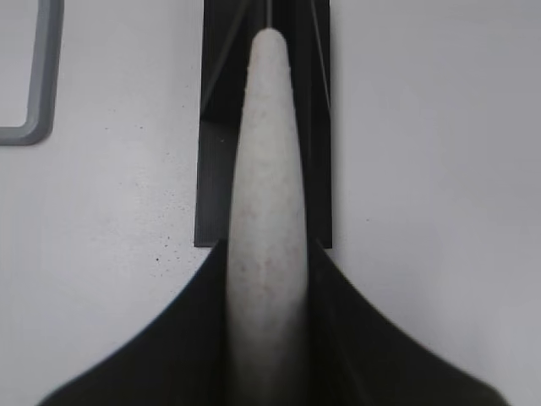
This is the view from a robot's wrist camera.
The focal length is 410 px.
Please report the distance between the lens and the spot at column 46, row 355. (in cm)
The spot at column 46, row 355 appears at a camera distance of 21.8 cm.
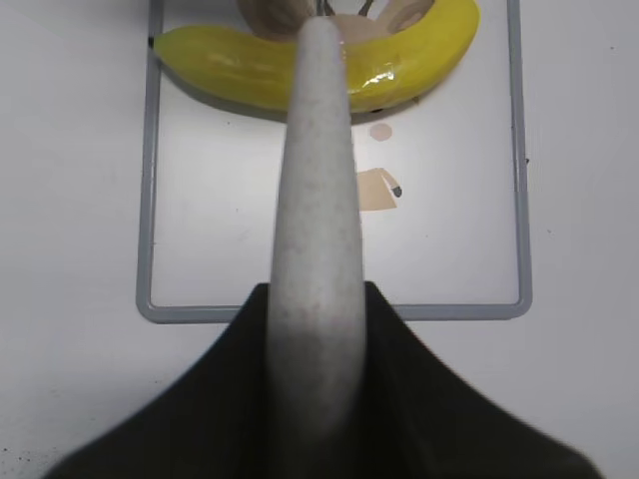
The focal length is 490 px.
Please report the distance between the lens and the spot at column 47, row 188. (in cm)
The spot at column 47, row 188 appears at a camera distance of 27.0 cm.
